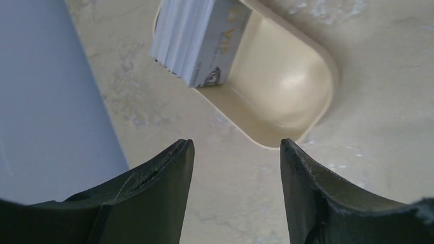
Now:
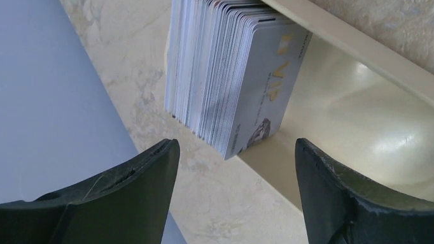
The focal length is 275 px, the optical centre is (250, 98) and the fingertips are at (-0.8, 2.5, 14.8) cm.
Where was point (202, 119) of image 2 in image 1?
[177, 57]
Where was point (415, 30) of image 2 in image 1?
[303, 15]
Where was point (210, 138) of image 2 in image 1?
[181, 71]
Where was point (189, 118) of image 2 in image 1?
[167, 58]
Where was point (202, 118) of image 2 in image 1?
[177, 56]
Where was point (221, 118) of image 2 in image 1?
[189, 55]
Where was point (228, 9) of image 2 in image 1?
out of view
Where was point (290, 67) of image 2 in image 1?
[235, 33]
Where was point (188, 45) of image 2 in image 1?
[174, 9]
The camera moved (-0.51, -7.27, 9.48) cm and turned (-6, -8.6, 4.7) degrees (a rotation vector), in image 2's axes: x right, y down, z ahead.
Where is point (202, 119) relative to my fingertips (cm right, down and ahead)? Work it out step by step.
Same point in image 1: (177, 57)
Lens distortion: small
With the camera's turn undone = (177, 57) rotated by (6, 8.6, -4.7) degrees = (215, 33)
Disparity in y = 33 - 119 = -86 px
Pixels from centre = 33 - 98 = -65 px
Depth = (focal length × move down - pixels from centre × move ahead) / disparity = (275 × (-7.27) - (-65) × 9.48) / (-86) = (-1999.25 - (-616.2)) / (-86) = -1383.05 / (-86) = 16.1 cm
Right of the camera = (x - centre x) × depth / focal length = (202 - 250) × 16.1 / 275 = -2.8 cm
Down from the camera = (y - centre y) × depth / focal length = (119 - 98) × 16.1 / 275 = 1.2 cm
Offset = (right, down, depth) - fingertips = (-2.8, 1.2, 16.1) - (-0.8, 2.5, 14.8) = (-2.0, -1.3, 1.3) cm
Between the fingers? no
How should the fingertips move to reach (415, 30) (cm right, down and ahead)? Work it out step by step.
Same point in image 1: (303, 15)
Lens distortion: small
With the camera's turn undone = (303, 15) rotated by (6, 8.6, -4.7) degrees = (342, -28)
Disparity in x = 342 - 415 = -73 px
Pixels from centre = 342 - 250 = 92 px
Depth = (focal length × move right - pixels from centre × move ahead) / disparity = (275 × (-0.51) - 92 × 9.48) / (-73) = (-140.25 - 872.16) / (-73) = -1012.41 / (-73) = 13.9 cm
Right of the camera = (x - centre x) × depth / focal length = (415 - 250) × 13.9 / 275 = 8.3 cm
Down from the camera = (y - centre y) × depth / focal length = (30 - 98) × 13.9 / 275 = -3.4 cm
Offset = (right, down, depth) - fingertips = (8.3, -3.4, 13.9) - (-0.8, 2.5, 14.8) = (9.1, -5.9, -0.9) cm
Between the fingers? no
